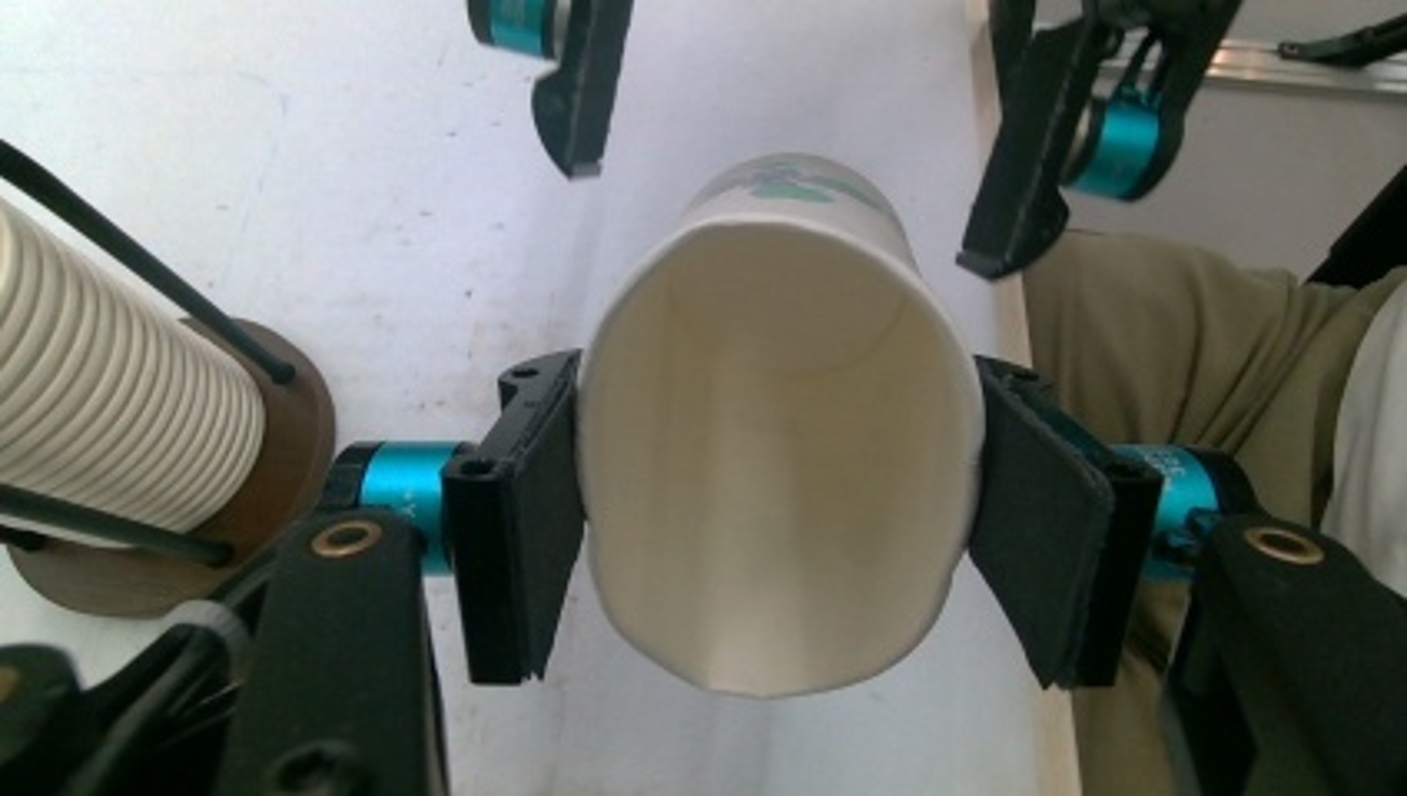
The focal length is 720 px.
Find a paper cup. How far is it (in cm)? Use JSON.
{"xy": [778, 449], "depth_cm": 11.7}
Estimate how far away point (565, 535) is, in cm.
9.4
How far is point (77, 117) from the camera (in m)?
0.324
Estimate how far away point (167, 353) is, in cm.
20.5
